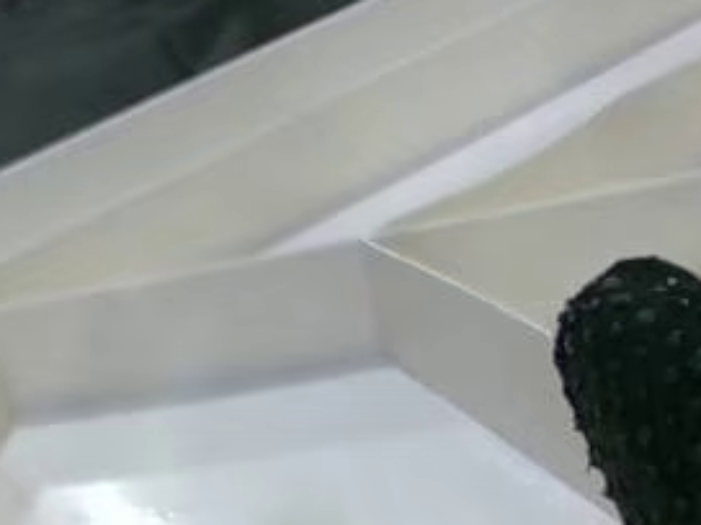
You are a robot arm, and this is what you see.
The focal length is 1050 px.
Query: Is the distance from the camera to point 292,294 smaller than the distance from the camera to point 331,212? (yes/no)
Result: Yes.
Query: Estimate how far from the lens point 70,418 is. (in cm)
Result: 23.0 cm from the camera.
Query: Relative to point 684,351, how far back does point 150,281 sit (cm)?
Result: Close to 14.3 cm.
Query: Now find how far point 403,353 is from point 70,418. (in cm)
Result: Around 7.5 cm.
